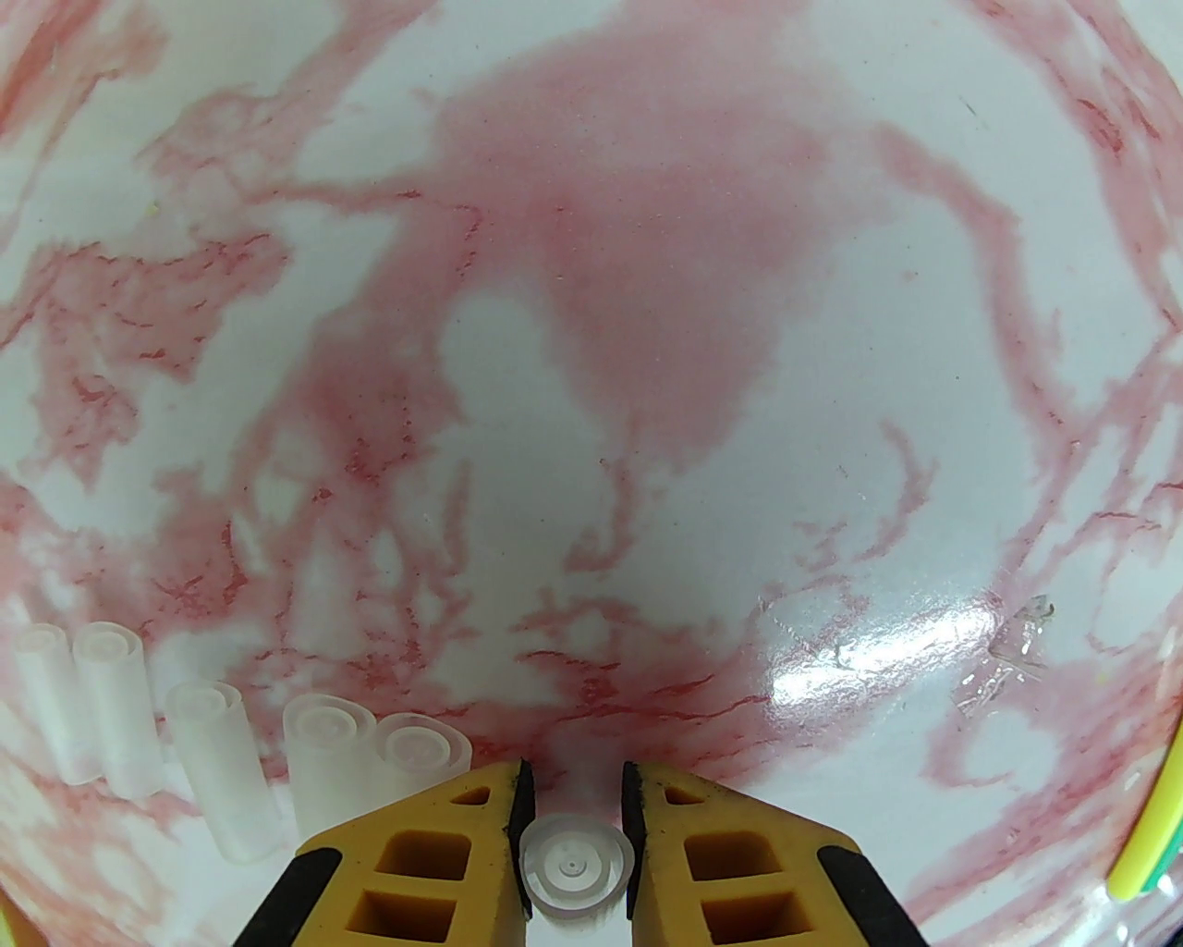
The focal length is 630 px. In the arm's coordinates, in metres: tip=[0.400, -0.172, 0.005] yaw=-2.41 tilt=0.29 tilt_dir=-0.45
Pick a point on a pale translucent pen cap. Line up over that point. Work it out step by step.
Pale translucent pen cap: at (207, 715)
Spot straight below the gripper: (542, 766)
Gap right in the image: about -0.059 m
Gap up in the image: about 0.003 m
Image right, in the arm's axes = (cos(yaw), sin(yaw)) = (cos(-2.41), sin(-2.41)) = (-0.744, -0.668)
Image up, in the arm's axes = (-sin(yaw), cos(yaw)) = (0.668, -0.744)
Move = gap right * image right + gap up * image up = -0.059 * (-0.744, -0.668) + 0.003 * (0.668, -0.744) = (0.046, 0.037) m
Goal = tip + move = (0.400, -0.172) + (0.046, 0.037) = (0.446, -0.135) m
Distance to move = sqrt(0.046^2 + 0.037^2) = 0.059 m
Lined up to begin with (within 0.02 m)? 0.059 >= 0.02, so no
